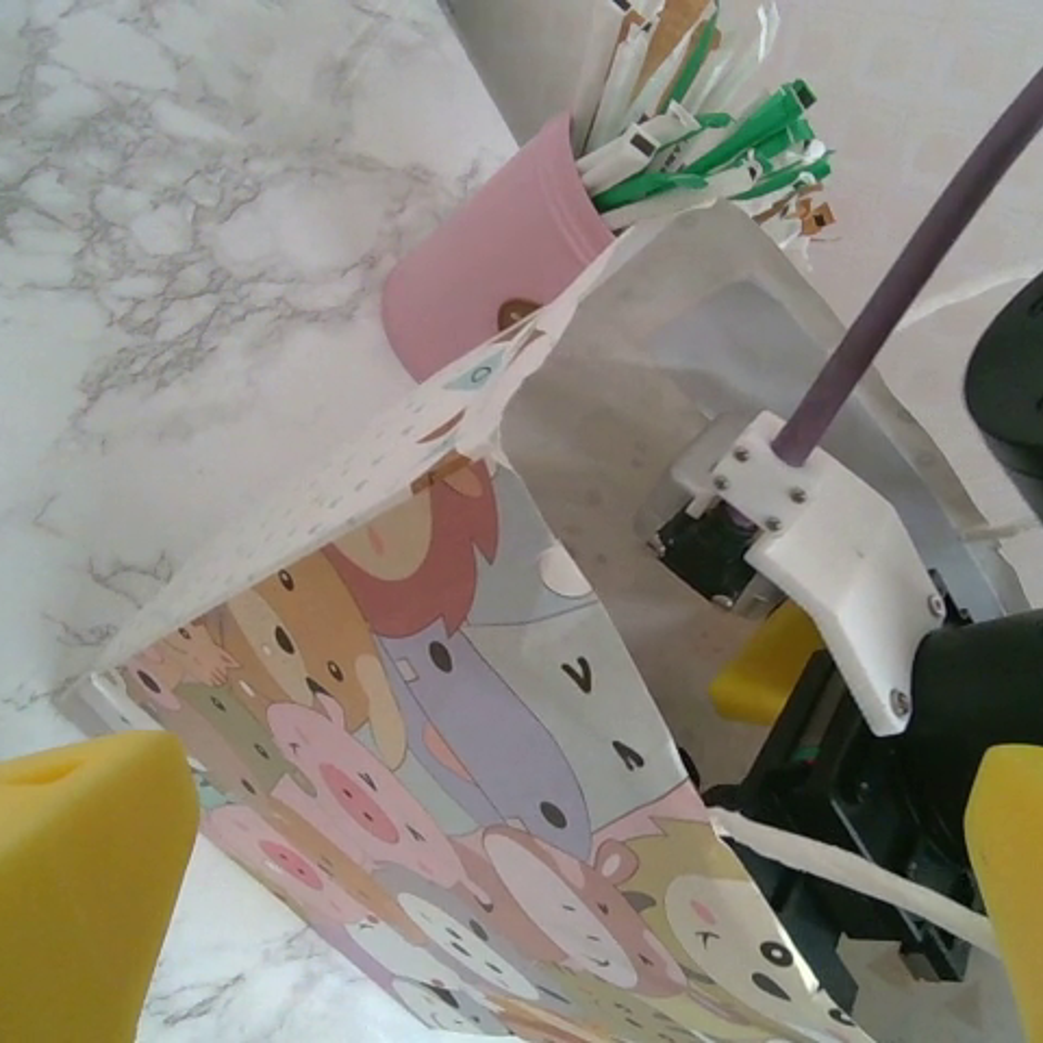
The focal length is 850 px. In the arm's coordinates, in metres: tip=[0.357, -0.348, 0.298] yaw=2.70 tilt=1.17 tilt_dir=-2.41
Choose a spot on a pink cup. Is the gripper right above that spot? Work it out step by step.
Pink cup: pixel (526, 233)
Where the gripper would land: (11, 903)
Gap right in the picture ≈ 0.104 m
Gap up in the picture ≈ 0.289 m
Picture right, in the arm's axes = (cos(yaw), sin(yaw)) = (cos(2.70), sin(2.70)) = (-0.904, 0.427)
Picture up, in the arm's axes = (-sin(yaw), cos(yaw)) = (-0.427, -0.904)
Move = gap right × picture right + gap up × picture up = 0.104 × (-0.904, 0.427) + 0.289 × (-0.427, -0.904) = (-0.217, -0.217) m
Target = tip + move = (0.357, -0.348) + (-0.217, -0.217) = (0.140, -0.565) m
Distance to move = √((-0.217)² + (-0.217)²) = 0.307 m
Lined up (within 0.02 m)? 0.307 ≥ 0.02, so no
